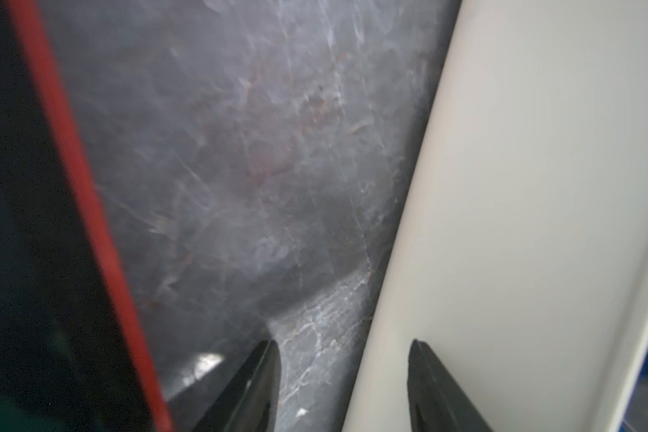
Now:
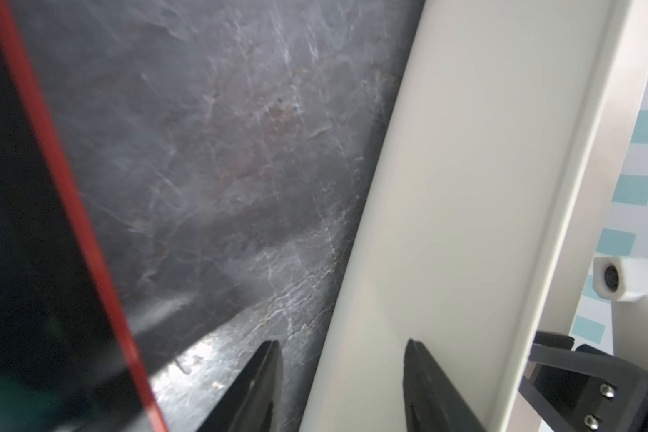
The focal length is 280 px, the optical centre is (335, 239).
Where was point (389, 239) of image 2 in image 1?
[440, 245]
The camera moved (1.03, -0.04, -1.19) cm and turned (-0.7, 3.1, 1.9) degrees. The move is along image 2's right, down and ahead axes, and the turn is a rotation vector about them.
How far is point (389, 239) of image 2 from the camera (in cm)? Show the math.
Match in image 1: (440, 245)
Lens distortion: small
Corrected for the turn = (440, 245) rotated by (0.7, -3.1, -1.9) degrees = (423, 238)
Disparity in x = 423 − 389 = 34 px
Pixels from centre = 423 − 335 = 88 px
Depth = (focal length × move right − pixels from centre × move ahead) / disparity = (280 × 1.03 − 88 × (-1.19)) / 34 = (288.4 − (-104.72)) / 34 = 393.12 / 34 = 11.6 cm
